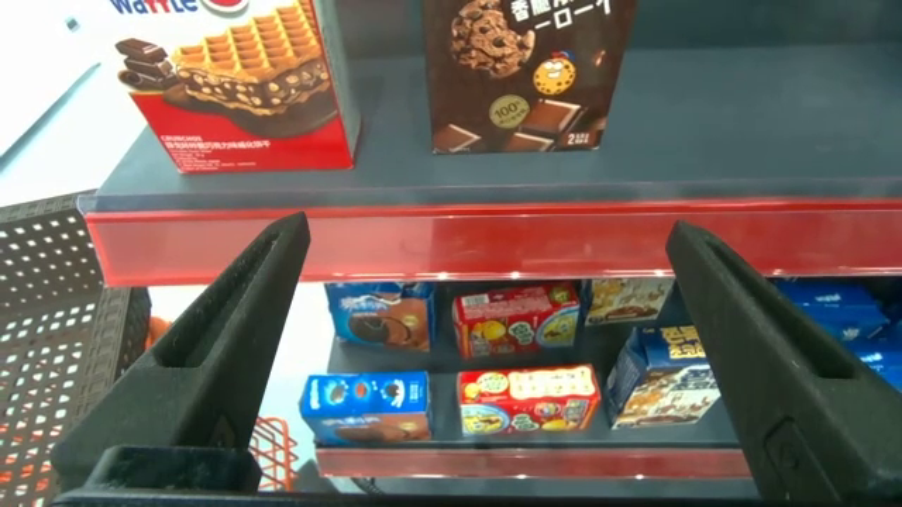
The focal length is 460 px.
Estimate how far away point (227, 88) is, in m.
0.206
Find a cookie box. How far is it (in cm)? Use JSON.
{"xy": [529, 71], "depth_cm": 20.9}
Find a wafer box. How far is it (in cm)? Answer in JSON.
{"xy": [231, 85], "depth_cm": 20.6}
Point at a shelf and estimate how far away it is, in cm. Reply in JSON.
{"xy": [733, 127], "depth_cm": 25.1}
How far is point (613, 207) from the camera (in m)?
0.223
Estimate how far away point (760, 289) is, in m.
0.098
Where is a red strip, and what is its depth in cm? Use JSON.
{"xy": [465, 261], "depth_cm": 23.6}
